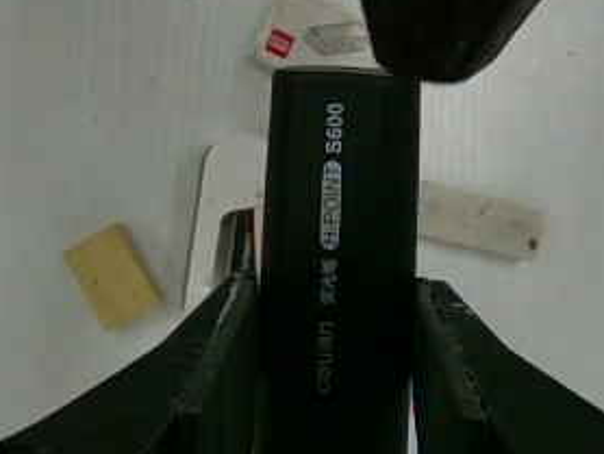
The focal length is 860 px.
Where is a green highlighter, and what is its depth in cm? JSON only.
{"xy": [337, 257], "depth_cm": 13.5}
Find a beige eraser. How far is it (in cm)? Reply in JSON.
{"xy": [107, 266], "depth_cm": 29.6}
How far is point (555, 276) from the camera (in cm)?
33.7
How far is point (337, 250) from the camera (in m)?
0.135
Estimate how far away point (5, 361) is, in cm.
30.0
